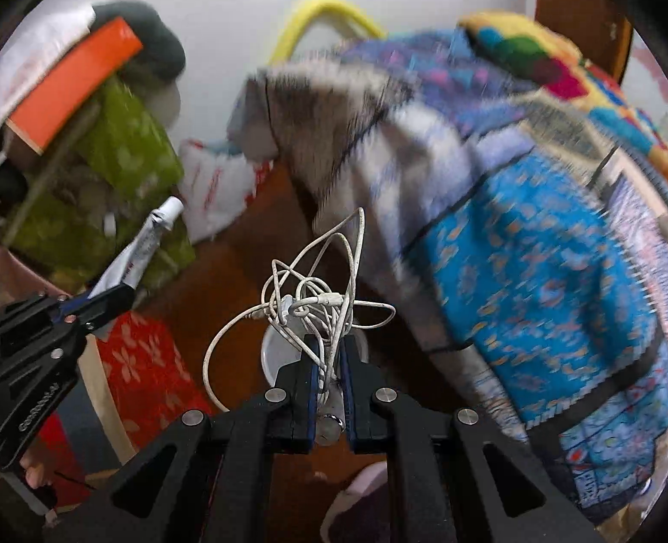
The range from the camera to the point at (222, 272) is 29.6in.
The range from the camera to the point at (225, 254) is 30.6in.
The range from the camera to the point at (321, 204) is 12.5in.
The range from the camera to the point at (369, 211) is 10.5in.
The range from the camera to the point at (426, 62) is 10.6in.
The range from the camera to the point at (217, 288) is 28.8in.
